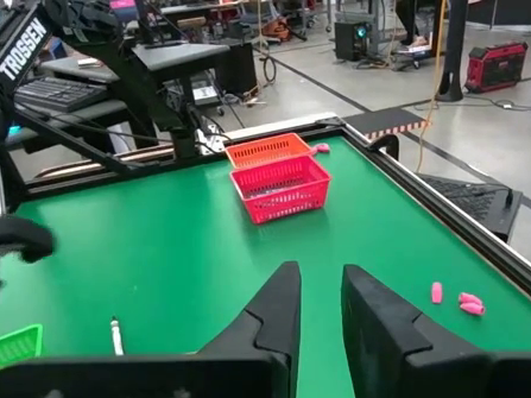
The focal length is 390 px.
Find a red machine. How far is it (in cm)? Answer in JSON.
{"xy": [495, 67], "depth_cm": 339.8}
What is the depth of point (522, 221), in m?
1.883
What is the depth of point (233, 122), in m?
3.194
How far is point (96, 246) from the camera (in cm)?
62.7
